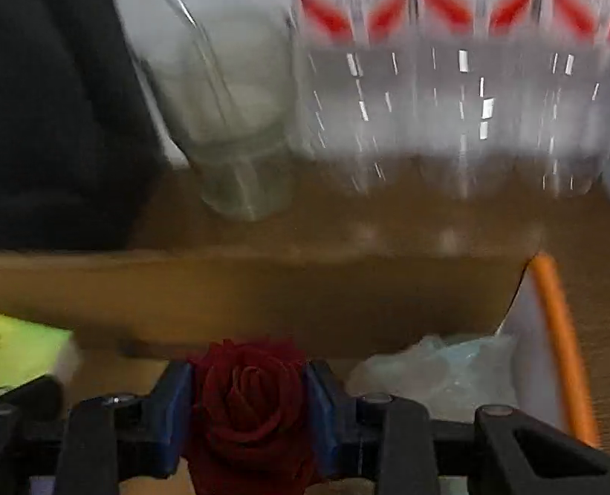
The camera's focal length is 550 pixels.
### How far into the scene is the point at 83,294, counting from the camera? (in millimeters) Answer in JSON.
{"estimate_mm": 229}

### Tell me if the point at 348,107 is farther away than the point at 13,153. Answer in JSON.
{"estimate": true}

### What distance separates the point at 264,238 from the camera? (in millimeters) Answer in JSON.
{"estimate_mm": 333}

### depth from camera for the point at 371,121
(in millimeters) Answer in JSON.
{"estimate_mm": 306}

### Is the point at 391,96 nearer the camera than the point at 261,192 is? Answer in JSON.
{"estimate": true}

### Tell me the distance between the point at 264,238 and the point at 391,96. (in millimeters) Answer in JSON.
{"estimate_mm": 114}

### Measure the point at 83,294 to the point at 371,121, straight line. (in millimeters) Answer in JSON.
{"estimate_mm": 180}

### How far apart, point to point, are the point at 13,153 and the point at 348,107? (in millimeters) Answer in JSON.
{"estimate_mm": 179}

